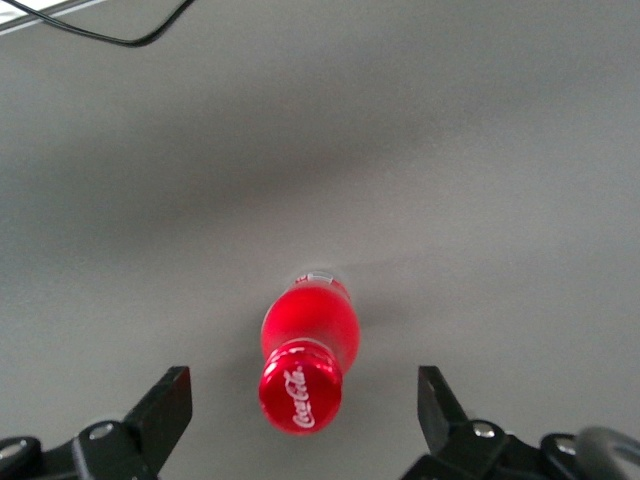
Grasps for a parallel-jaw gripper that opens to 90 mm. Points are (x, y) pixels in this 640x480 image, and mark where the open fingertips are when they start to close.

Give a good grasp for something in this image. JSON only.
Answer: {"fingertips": [[242, 351], [366, 373]]}

